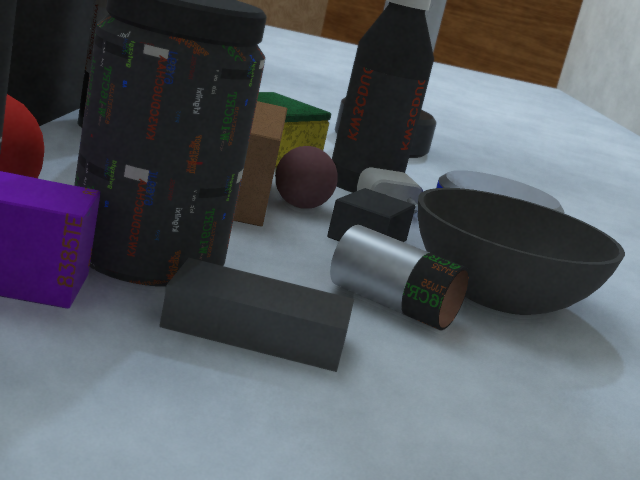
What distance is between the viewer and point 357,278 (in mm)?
445

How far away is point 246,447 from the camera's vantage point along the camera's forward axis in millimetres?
306

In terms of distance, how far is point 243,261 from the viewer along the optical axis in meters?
0.470

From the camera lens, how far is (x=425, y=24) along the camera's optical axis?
0.627 metres

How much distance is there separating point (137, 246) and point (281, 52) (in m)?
0.916

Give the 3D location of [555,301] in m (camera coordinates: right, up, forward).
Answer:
(0.120, -0.031, 0.462)

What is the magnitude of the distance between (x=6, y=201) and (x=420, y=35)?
1.143ft

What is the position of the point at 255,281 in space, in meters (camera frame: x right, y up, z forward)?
(-0.028, -0.018, 0.395)

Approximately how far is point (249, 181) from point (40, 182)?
0.154m

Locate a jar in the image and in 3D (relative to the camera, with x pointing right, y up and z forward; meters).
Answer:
(168, 131), at (-0.064, 0.046, 0.385)

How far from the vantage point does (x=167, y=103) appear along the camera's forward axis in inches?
15.02

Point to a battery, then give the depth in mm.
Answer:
[399,276], 434 mm

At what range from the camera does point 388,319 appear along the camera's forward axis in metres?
0.439

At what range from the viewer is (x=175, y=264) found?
0.409 metres

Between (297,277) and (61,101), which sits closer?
(297,277)

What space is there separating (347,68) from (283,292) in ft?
3.020

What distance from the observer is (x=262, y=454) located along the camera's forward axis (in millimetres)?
304

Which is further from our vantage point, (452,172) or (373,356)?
(452,172)
